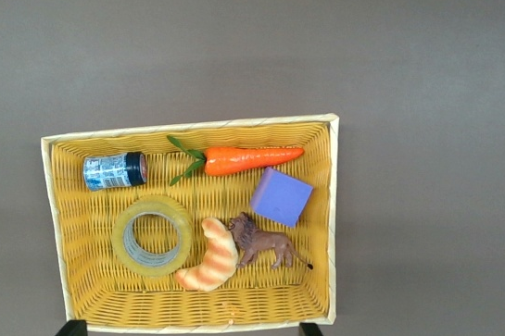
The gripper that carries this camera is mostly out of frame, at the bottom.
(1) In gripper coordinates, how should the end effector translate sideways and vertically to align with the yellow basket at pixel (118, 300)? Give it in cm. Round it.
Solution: 14 to the left, 14 down
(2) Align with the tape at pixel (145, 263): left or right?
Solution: left
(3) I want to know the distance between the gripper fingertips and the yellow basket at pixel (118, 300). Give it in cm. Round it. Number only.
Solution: 43
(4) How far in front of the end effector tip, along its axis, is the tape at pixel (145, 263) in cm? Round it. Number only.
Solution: 35
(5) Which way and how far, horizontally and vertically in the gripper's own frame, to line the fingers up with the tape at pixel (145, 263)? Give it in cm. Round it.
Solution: 9 to the left, 7 down
